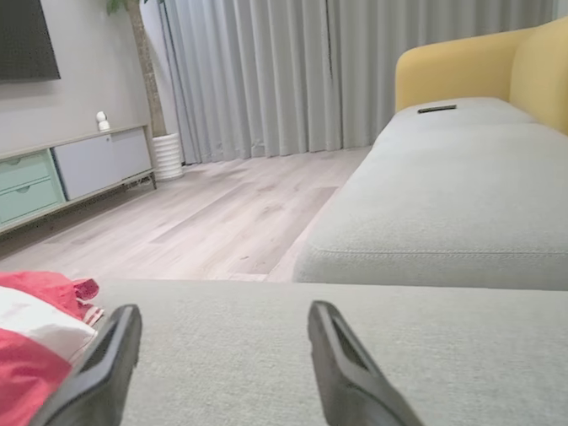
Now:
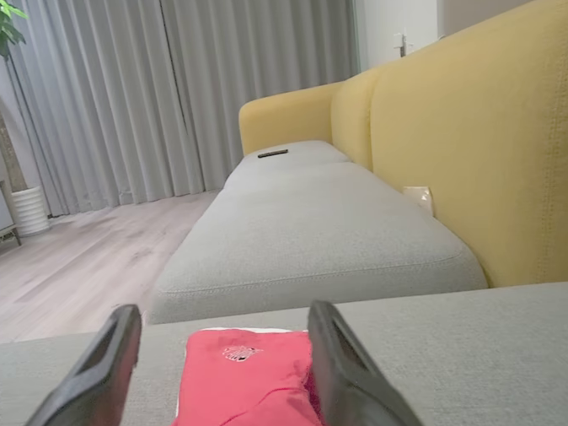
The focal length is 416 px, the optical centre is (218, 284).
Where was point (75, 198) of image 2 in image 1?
[208, 147]
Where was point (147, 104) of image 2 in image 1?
[294, 50]
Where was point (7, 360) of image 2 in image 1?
[173, 297]
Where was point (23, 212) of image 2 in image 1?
[161, 157]
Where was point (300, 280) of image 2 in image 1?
[491, 256]
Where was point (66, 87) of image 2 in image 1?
[214, 31]
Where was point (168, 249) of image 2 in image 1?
[301, 206]
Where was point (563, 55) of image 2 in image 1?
out of view
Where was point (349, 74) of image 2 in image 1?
[541, 19]
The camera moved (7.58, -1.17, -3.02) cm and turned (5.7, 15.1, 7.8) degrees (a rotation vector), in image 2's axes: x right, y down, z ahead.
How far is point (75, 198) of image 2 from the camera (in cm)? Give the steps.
Match in image 1: (208, 147)
Lens distortion: small
With the camera's turn undone = (208, 147) rotated by (-5.7, -15.1, -7.8) degrees = (81, 197)
Parallax in x = 81 - 75 = 6 px, too small to triangulate
Depth ≈ 412.9 cm
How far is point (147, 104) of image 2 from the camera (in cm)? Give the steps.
Match in image 1: (294, 50)
Lens distortion: small
With the camera's turn undone = (294, 50) rotated by (-5.7, -15.1, -7.8) degrees = (155, 102)
Parallax in x = 155 - 147 = 8 px, too small to triangulate
Depth ≈ 370.0 cm
